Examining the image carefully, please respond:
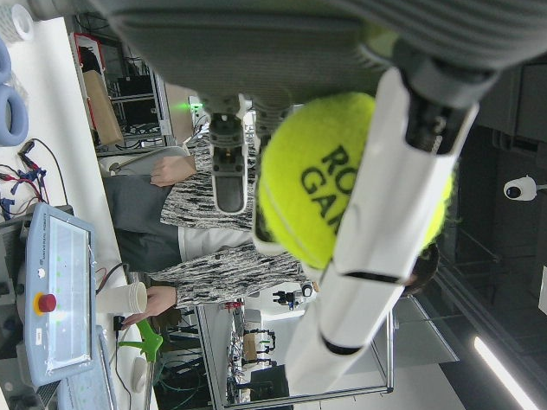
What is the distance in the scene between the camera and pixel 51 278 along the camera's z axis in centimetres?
69.4

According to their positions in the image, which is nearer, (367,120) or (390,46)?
(390,46)

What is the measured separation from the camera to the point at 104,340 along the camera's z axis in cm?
102.4

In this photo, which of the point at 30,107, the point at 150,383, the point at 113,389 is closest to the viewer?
the point at 30,107

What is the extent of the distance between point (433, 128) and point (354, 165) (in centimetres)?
2.4

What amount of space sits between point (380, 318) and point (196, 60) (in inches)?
2.72

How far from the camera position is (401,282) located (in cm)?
8.4

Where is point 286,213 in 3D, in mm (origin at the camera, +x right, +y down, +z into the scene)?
(3, 2, 97)

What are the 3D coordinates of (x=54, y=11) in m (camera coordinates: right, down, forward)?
(-0.490, -0.434, 0.895)

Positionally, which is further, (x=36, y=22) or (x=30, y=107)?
(x=36, y=22)

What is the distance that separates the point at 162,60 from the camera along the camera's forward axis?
0.280ft

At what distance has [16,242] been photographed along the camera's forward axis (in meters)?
0.658

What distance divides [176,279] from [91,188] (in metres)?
0.421

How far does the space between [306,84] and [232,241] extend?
4.110 ft

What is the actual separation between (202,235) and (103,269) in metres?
0.326

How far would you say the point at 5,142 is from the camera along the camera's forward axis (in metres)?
0.676

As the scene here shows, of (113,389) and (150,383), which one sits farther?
(150,383)

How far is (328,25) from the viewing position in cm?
7.3

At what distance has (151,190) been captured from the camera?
4.313ft

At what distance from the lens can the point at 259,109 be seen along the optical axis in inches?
5.01

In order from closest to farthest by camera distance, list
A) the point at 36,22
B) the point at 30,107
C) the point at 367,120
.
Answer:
1. the point at 367,120
2. the point at 30,107
3. the point at 36,22

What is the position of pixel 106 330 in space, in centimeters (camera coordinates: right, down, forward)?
(-45.9, 34.7, 110.4)

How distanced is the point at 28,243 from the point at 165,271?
2.369ft
